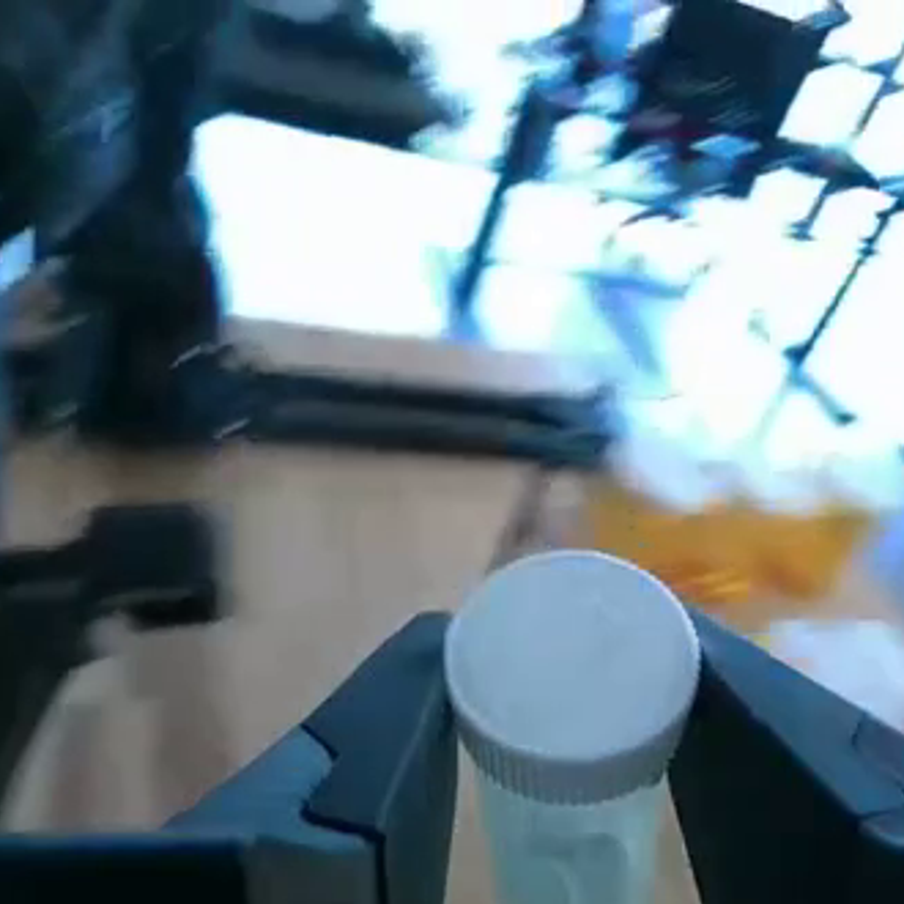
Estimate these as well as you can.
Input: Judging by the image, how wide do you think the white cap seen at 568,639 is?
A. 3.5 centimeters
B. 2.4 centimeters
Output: B
